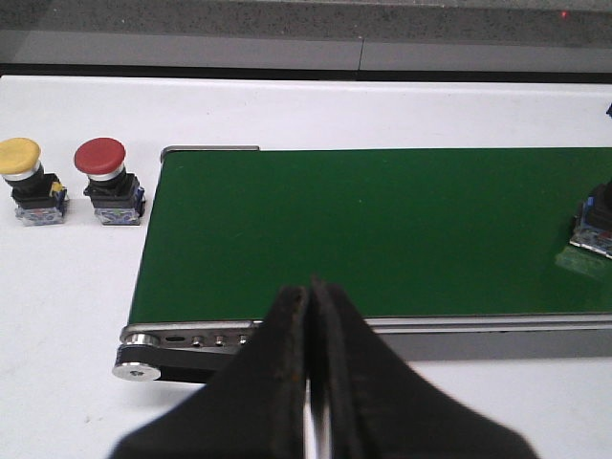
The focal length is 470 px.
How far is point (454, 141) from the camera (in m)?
0.496
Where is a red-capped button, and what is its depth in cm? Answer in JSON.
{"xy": [98, 157], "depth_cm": 36.5}
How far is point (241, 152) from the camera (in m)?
0.380
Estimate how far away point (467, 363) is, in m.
0.347
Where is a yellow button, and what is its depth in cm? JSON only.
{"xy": [20, 153], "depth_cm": 36.6}
